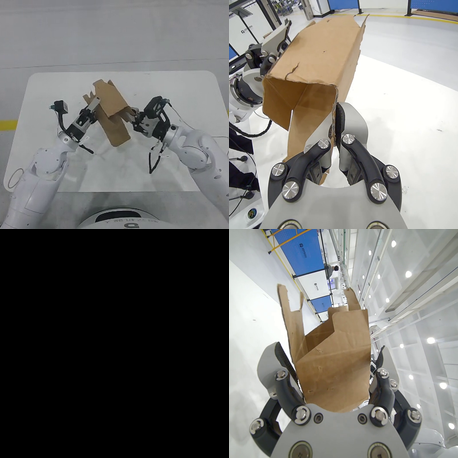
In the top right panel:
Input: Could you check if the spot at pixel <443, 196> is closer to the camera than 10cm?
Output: no
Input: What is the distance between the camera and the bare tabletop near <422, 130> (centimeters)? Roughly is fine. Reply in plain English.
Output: The camera sees the bare tabletop near <422, 130> at a depth of 29cm.
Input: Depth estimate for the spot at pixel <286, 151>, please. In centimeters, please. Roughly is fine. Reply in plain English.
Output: The camera is separated from the spot at pixel <286, 151> by 35cm.
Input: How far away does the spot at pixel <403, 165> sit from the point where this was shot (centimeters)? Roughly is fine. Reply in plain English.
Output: Along the camera's viewing axis, the spot at pixel <403, 165> is 26cm out.
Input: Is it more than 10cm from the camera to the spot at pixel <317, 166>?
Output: no
